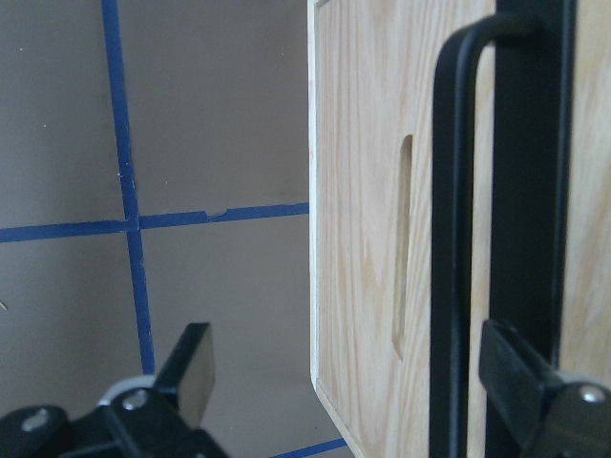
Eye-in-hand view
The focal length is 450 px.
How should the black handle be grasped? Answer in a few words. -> Around the bar, with a firm grip.
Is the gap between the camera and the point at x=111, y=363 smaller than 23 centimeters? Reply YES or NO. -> NO.
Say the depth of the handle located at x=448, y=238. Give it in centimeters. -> 13.1
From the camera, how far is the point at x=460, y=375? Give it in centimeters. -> 13.7
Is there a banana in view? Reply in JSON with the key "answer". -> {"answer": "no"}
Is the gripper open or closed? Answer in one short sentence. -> The gripper is open.
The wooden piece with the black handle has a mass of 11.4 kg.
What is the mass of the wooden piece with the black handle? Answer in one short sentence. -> Its mass is 11.4 kg.
